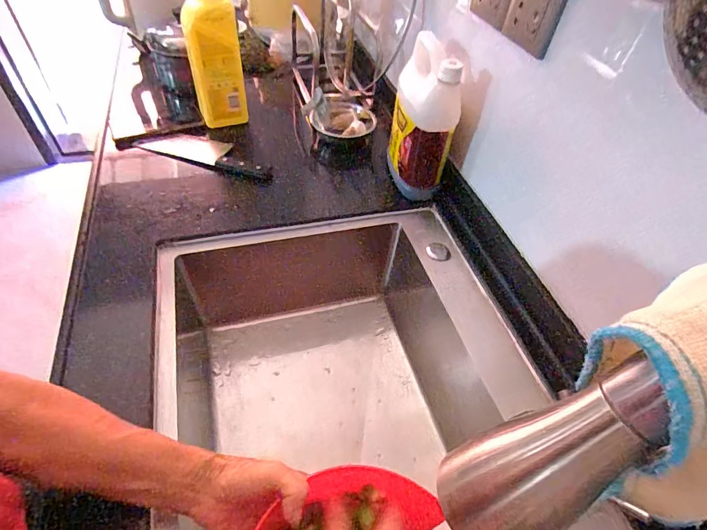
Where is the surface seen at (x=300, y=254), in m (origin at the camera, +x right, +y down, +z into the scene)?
(-0.089, -0.018, 0.678)

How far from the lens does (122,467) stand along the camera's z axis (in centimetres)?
32.6

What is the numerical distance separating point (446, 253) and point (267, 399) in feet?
1.226

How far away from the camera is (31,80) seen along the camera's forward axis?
5.772 feet

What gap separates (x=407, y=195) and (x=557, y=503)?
0.575m

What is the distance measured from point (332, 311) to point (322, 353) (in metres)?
0.085

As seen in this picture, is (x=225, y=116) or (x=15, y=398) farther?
(x=225, y=116)

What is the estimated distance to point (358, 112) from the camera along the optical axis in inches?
32.11

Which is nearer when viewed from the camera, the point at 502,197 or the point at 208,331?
the point at 502,197

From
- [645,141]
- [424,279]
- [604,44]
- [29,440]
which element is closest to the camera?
[29,440]

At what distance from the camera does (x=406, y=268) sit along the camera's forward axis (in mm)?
750

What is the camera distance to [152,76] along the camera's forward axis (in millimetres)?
958

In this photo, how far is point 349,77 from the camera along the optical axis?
871 mm

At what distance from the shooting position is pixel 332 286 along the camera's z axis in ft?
2.461

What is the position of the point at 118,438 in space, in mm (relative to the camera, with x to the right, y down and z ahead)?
(-193, 143, 329)

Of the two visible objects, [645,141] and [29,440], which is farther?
[645,141]

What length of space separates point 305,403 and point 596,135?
0.572 meters

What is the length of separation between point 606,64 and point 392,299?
494 mm

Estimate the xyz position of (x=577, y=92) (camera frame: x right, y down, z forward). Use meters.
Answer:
(0.272, -0.209, 0.487)

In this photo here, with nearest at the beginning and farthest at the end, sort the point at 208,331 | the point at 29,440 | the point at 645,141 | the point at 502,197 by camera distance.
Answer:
the point at 29,440
the point at 645,141
the point at 502,197
the point at 208,331

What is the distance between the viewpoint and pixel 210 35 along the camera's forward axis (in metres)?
0.690

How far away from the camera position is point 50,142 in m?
1.890

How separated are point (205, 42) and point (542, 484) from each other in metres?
0.799
